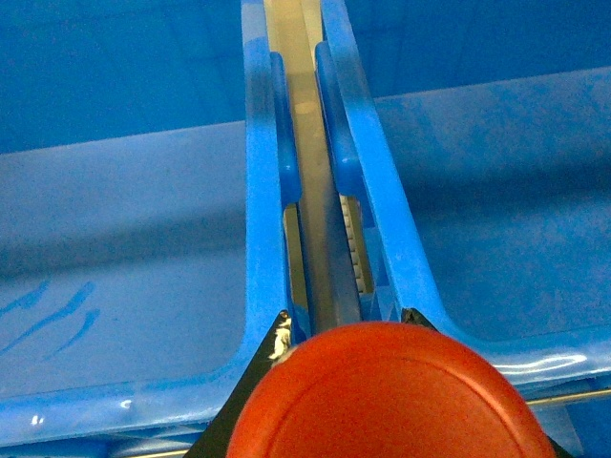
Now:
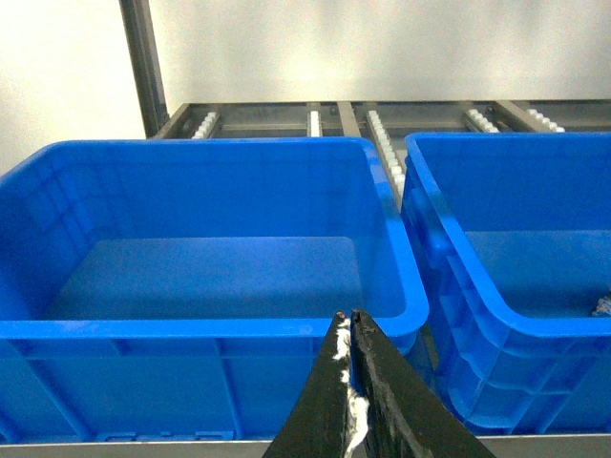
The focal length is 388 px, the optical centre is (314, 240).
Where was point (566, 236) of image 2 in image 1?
[572, 80]
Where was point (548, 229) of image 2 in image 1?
[547, 72]
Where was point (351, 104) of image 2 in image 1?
out of view
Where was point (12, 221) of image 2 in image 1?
out of view
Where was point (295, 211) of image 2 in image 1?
[174, 92]
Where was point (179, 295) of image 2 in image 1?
[33, 239]
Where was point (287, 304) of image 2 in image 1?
[178, 236]
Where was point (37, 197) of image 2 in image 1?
out of view
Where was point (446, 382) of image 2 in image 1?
hidden
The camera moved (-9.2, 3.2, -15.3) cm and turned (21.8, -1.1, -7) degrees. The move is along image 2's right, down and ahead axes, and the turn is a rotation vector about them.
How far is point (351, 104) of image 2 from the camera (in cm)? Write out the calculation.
Same point in image 1: out of view, so can't triangulate
Depth by eye ≈ 109.3 cm
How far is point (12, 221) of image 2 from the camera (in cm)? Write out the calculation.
Same point in image 1: out of view, so can't triangulate
Depth by eye ≈ 43.2 cm
